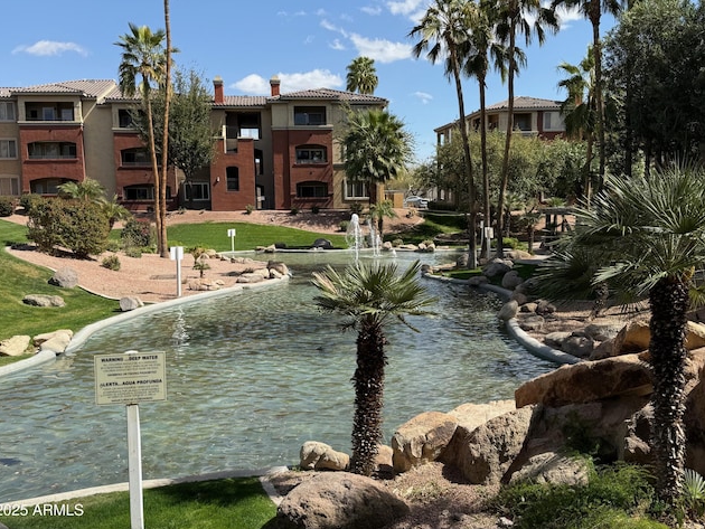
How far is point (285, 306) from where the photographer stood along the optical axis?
72.6 ft

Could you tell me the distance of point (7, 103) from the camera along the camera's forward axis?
57.6 meters

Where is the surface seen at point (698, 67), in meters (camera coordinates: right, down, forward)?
(13.78, -7.84, 24.77)

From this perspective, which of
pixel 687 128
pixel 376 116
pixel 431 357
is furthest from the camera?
pixel 376 116

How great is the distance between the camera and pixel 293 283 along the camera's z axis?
2849cm

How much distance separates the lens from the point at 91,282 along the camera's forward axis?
2439 cm

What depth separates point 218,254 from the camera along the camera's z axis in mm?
38987

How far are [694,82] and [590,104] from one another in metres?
11.0

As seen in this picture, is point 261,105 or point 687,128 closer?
point 687,128

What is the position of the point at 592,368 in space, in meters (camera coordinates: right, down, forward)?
(2.80, 1.21, 7.24)

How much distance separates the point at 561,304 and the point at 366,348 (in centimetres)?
224

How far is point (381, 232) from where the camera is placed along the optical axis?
51.3 m

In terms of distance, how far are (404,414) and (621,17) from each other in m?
24.5

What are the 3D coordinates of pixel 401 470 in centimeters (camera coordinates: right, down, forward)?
(61, 256, 772)

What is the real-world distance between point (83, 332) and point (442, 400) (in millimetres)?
10389

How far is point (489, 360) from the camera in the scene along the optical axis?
14391 millimetres

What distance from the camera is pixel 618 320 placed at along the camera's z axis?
1663 cm

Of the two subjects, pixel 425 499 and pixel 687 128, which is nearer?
pixel 425 499

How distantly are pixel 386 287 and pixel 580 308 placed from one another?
1358 centimetres

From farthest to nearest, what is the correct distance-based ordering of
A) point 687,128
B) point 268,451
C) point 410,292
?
point 687,128 → point 268,451 → point 410,292

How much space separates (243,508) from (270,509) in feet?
0.99

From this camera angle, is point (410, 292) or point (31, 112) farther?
point (31, 112)

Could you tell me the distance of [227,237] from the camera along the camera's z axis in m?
49.8
